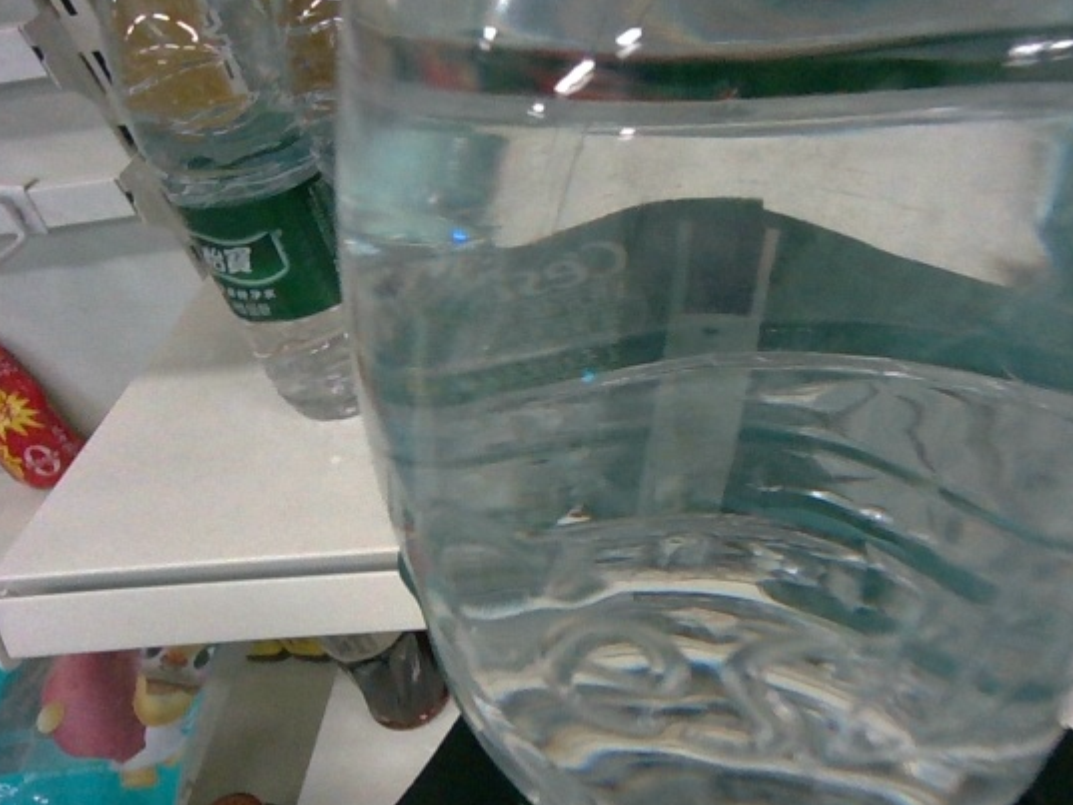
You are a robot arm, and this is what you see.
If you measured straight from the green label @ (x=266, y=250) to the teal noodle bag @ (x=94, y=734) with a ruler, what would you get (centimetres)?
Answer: Somewhere around 37.9 cm.
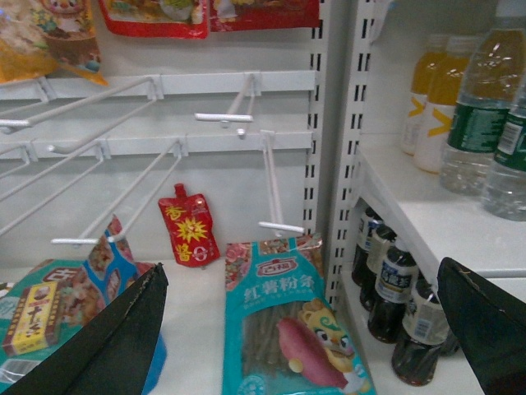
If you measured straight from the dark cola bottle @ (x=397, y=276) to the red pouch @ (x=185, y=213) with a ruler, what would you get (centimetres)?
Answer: Somewhere around 39.5 cm.
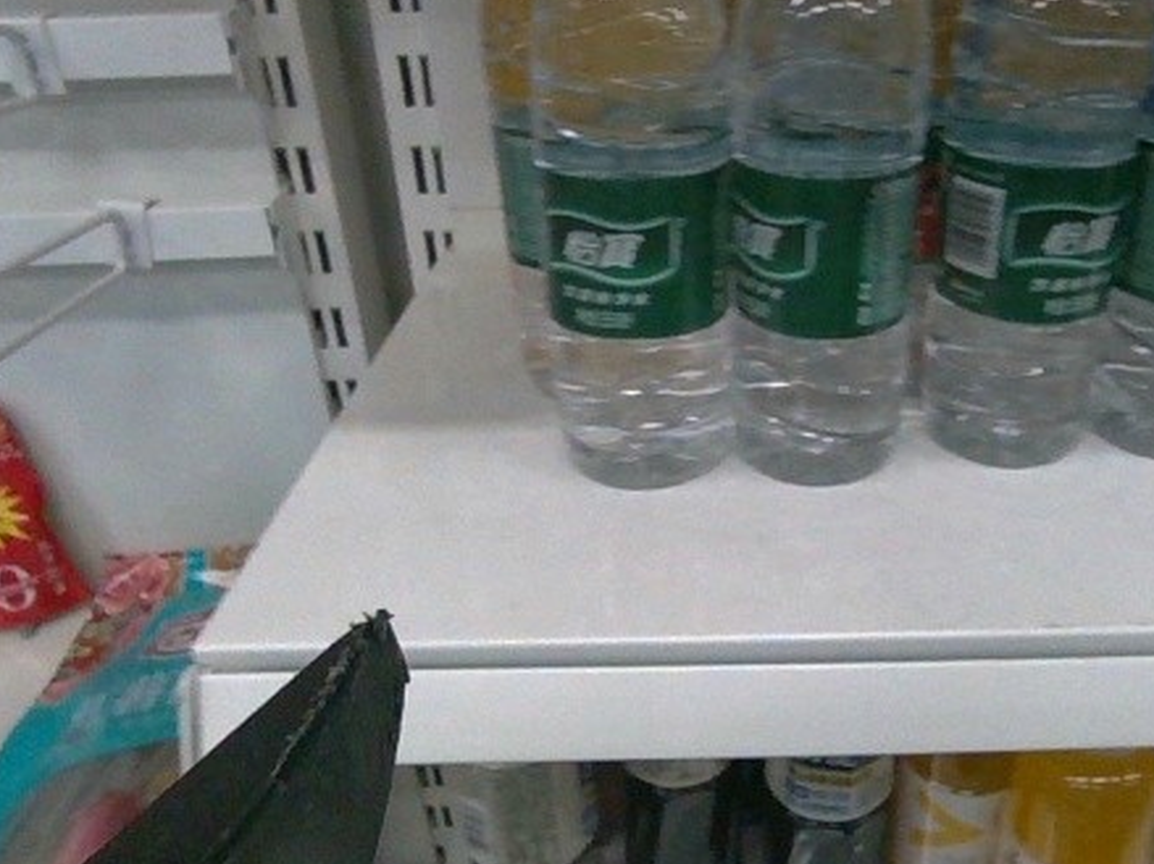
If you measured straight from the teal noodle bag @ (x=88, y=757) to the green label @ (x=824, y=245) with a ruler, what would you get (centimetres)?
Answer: Somewhere around 47.4 cm.
